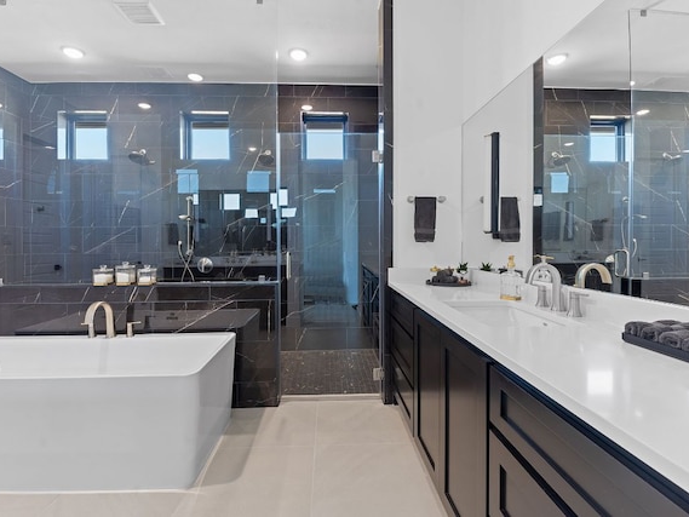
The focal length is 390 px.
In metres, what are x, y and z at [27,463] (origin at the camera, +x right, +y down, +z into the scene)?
(-1.54, 0.99, 1.89)

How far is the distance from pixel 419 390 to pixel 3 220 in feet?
11.4

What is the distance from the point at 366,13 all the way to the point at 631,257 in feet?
8.68

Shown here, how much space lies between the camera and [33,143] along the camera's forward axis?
321 centimetres

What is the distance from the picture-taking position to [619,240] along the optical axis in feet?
5.00

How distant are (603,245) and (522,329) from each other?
57cm

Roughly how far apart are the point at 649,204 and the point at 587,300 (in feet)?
1.45

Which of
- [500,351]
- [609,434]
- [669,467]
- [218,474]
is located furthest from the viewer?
[218,474]

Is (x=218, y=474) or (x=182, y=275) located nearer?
(x=218, y=474)

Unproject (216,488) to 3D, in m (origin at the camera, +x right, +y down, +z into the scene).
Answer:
(-0.64, 1.15, 1.95)

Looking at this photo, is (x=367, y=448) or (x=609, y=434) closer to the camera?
(x=609, y=434)

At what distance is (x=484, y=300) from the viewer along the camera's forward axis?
80.3 inches

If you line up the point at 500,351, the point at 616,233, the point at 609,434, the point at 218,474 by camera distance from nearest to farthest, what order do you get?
the point at 609,434
the point at 500,351
the point at 616,233
the point at 218,474

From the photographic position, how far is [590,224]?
1.69 m

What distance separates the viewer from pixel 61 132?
3.25 m

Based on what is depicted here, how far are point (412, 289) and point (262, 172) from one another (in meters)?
1.60

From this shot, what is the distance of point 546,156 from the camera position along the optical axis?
196 cm

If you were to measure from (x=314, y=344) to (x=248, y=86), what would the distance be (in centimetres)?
245

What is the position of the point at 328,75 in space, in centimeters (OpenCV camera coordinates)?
(-16, -186, 398)

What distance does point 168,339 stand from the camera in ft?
8.95

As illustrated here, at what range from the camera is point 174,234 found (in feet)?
10.7

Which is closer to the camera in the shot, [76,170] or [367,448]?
[367,448]

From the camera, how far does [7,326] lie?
9.45ft
